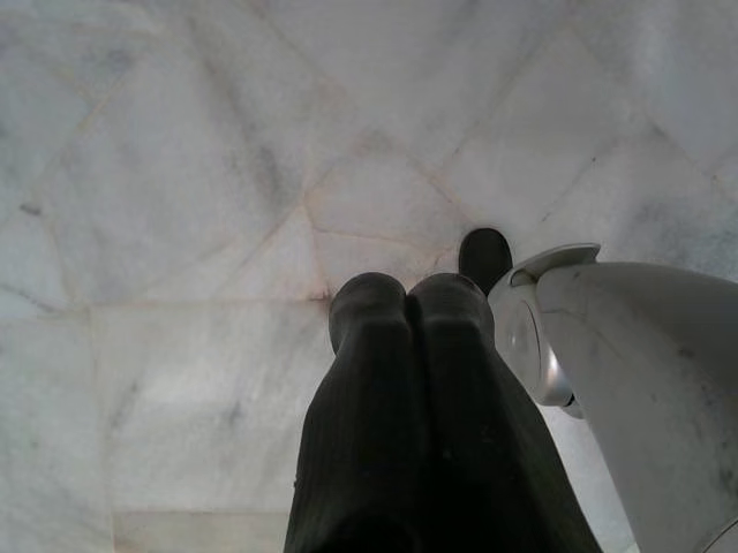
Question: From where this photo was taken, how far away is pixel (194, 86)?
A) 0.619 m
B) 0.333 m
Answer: A

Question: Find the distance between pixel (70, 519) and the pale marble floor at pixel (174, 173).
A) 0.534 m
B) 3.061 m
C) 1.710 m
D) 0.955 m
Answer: A

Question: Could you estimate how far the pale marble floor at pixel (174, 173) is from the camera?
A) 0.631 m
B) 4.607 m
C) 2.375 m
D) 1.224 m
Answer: A

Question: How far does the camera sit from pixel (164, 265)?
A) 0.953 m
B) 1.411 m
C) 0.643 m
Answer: C

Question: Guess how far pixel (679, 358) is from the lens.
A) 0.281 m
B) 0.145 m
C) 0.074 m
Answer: B

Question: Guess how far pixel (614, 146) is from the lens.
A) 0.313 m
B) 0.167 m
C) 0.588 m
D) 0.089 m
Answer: C

